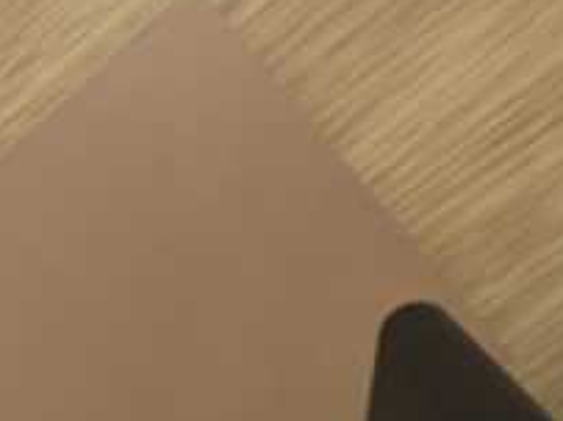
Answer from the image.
Give an estimate of the distance between the spot at (320, 51) and the tile at (165, 311). Reply in plain English. Best guess: 2.7 inches.
What distance is the tile at (165, 311) from the camera at? Reply in plain English. 7.3 inches.
Find the depth of the spot at (123, 322). Reply in plain English. The spot at (123, 322) sits about 7.2 inches away.
the depth at the spot at (320, 51)? Reply in plain English. Maybe 7.3 inches.
What distance separates the spot at (425, 59) from the camera? Reply in plain English. It's roughly 7.4 inches from the lens.
3 inches: is the spot at (353, 181) farther than that from the camera? (yes/no) yes
